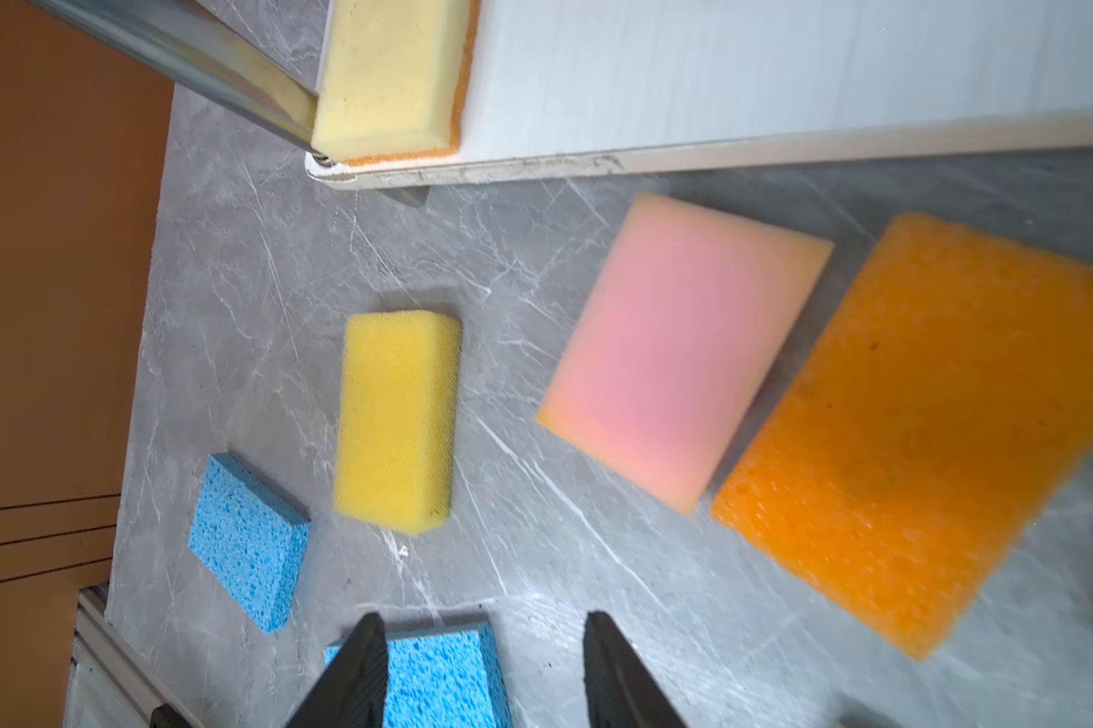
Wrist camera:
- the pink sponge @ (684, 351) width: 69 millimeters
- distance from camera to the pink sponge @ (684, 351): 168 millimeters
